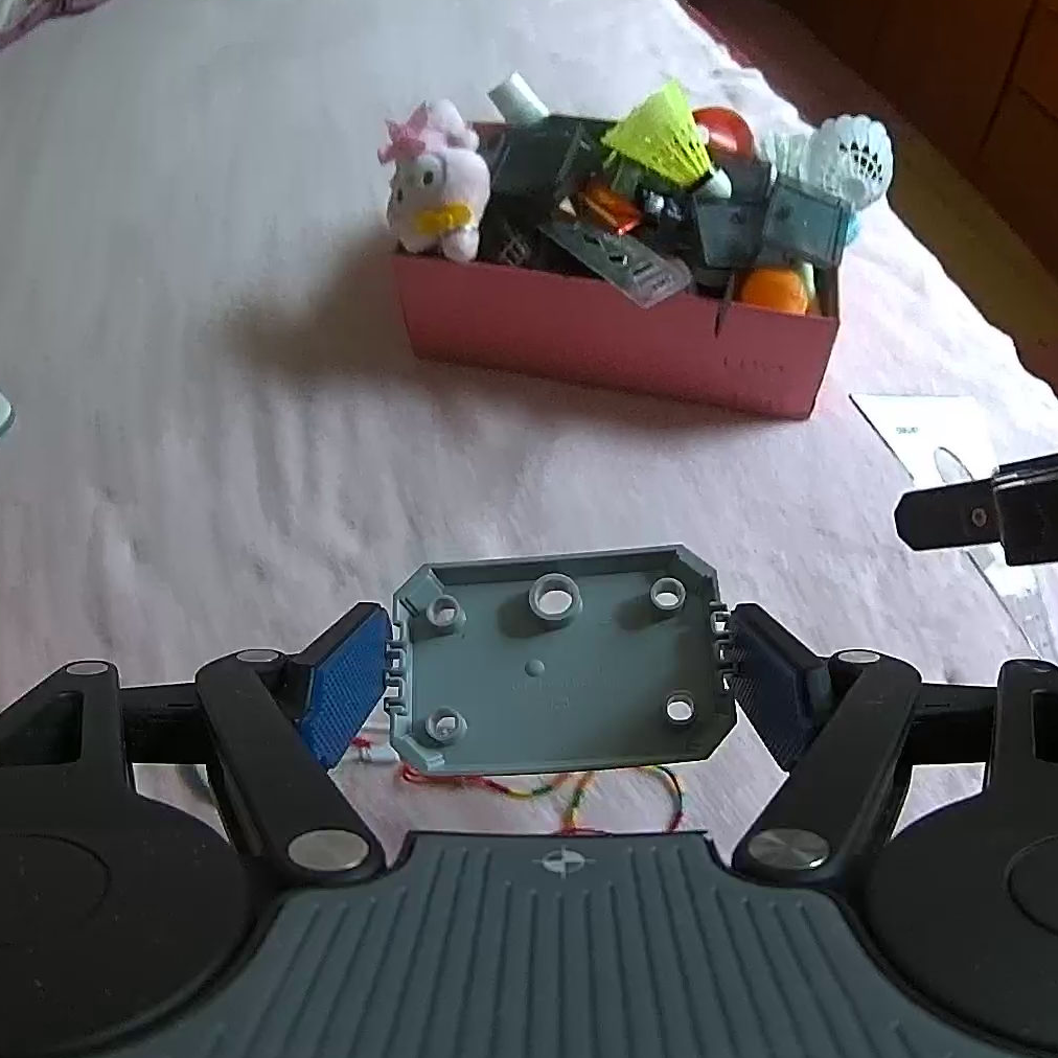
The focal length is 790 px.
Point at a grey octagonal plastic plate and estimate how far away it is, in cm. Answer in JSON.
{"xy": [558, 674], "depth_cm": 14.0}
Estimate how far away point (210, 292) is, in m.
0.600
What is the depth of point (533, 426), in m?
0.514
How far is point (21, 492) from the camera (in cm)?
48.6
